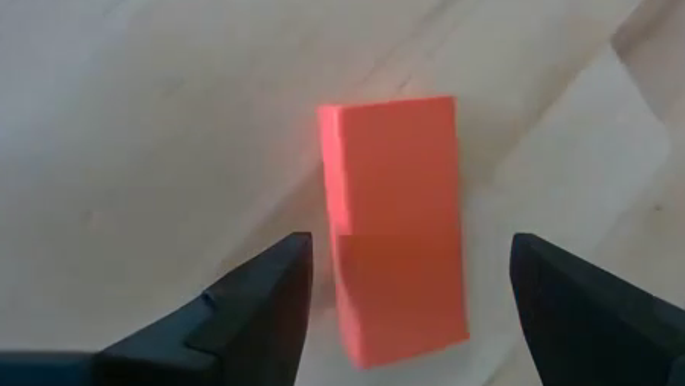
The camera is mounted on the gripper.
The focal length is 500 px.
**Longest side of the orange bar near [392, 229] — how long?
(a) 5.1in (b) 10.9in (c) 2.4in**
c

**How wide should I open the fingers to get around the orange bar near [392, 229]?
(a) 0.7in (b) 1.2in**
b

